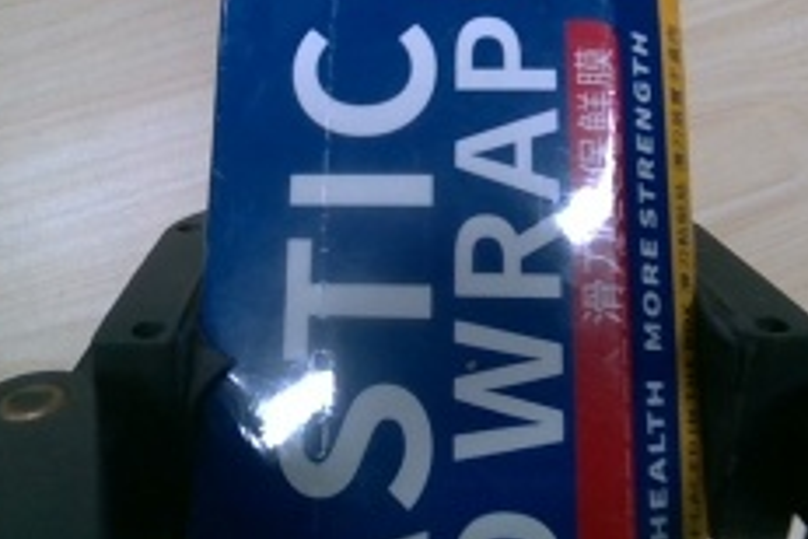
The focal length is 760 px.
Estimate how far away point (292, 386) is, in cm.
7.3
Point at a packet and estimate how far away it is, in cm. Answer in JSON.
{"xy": [449, 484], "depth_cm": 7.0}
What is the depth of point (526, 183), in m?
0.07
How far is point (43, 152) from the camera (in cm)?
22.5
